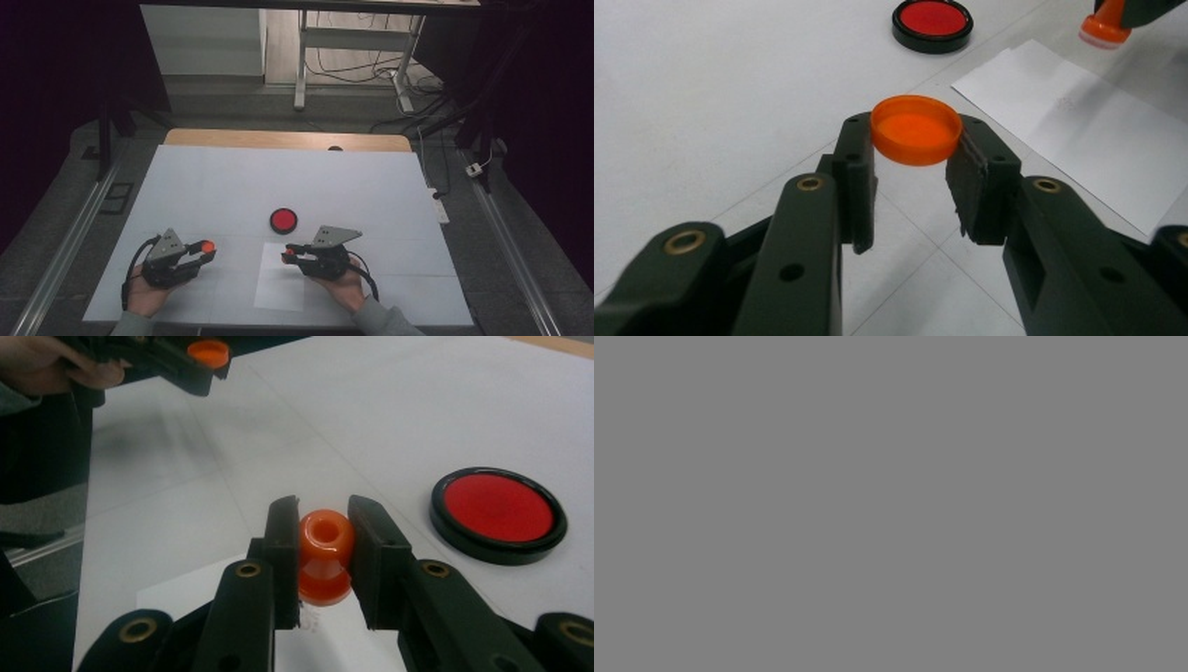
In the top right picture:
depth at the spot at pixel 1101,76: 9.5 inches.
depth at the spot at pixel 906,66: 9.4 inches.
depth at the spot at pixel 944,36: 9.5 inches.
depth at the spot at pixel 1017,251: 3.2 inches.
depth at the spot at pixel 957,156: 4.0 inches.
